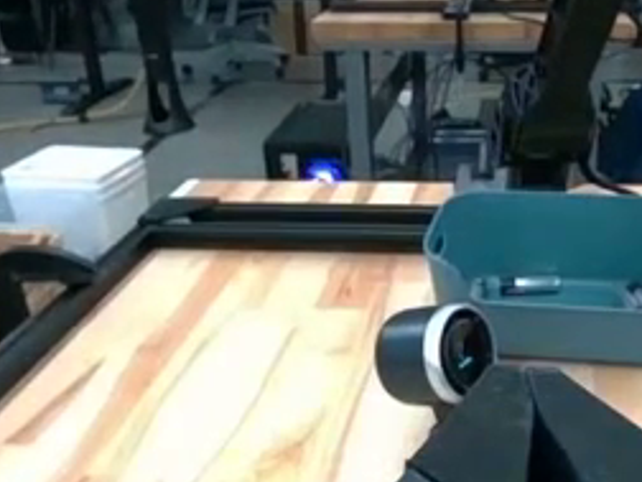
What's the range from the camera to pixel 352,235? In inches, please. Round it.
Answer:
about 30 inches
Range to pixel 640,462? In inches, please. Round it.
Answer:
about 3 inches
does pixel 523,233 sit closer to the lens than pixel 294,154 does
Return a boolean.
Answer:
true
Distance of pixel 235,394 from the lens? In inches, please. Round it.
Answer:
about 23 inches
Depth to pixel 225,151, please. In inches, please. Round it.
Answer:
about 149 inches
